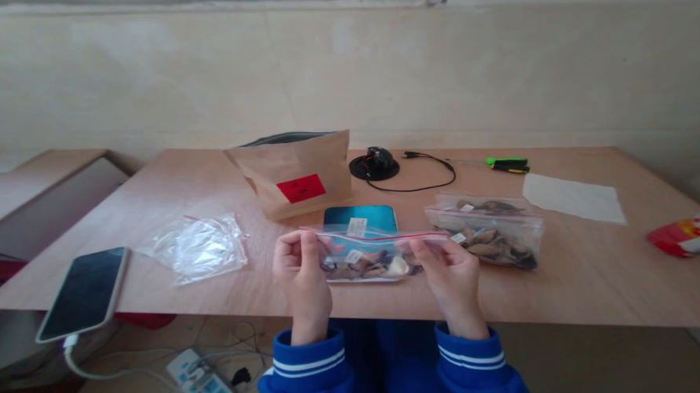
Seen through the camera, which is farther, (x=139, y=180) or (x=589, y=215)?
(x=139, y=180)

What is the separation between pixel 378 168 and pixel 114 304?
21.37 inches

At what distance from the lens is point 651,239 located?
1.323 ft

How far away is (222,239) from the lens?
0.47 m

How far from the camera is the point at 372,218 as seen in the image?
0.46m

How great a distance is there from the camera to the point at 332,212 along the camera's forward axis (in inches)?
18.57

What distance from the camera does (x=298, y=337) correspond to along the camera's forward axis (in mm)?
251

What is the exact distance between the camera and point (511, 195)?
1.678 ft

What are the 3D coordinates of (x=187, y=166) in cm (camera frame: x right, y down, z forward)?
(-41.4, -10.3, 65.9)

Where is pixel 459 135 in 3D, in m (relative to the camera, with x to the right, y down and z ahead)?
(0.278, -0.206, 0.621)

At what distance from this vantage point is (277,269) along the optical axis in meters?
0.27

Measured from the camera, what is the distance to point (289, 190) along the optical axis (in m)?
0.41

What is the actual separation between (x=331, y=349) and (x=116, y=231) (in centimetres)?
49.5

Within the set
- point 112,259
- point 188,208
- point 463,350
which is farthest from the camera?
point 188,208

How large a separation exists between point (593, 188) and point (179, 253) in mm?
829

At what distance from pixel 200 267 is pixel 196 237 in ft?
0.26

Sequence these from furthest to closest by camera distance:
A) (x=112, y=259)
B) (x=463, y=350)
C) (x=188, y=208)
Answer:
(x=188, y=208)
(x=112, y=259)
(x=463, y=350)

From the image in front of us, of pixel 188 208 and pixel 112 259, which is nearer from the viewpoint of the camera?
pixel 112 259

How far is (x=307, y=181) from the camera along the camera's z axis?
0.41 m

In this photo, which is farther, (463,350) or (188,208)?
(188,208)

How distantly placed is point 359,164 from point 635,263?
0.55m

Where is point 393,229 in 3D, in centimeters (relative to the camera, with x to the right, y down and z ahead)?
(7.6, 7.5, 43.0)

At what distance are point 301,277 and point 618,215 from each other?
0.60 meters
